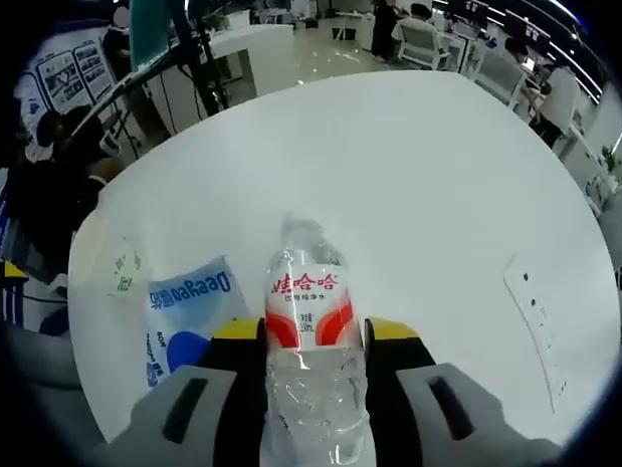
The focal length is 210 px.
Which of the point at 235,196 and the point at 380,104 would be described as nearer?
the point at 235,196

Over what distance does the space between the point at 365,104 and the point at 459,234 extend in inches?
9.67

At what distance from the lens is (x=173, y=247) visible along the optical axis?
0.188 m

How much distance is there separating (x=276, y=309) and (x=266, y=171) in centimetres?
17.0

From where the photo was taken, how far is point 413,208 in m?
0.193

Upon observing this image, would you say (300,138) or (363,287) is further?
(300,138)

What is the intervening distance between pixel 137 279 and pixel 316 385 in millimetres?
216

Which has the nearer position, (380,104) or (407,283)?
(407,283)

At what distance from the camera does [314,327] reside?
89 mm

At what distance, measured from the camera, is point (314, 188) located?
0.689ft

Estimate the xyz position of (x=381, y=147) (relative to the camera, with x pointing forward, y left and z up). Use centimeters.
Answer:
(23.6, -8.7, 10.6)

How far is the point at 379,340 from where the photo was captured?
0.081m

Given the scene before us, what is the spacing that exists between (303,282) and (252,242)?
10.0 cm

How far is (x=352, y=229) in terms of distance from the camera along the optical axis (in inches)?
7.31

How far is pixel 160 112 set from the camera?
1081 mm

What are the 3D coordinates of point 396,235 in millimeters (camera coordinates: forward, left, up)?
(180, -77, -2)

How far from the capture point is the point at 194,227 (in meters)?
0.198

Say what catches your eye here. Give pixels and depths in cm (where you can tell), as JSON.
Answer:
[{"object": "clear water bottle", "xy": [311, 333]}, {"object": "white counter", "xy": [431, 173], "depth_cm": 21.4}]
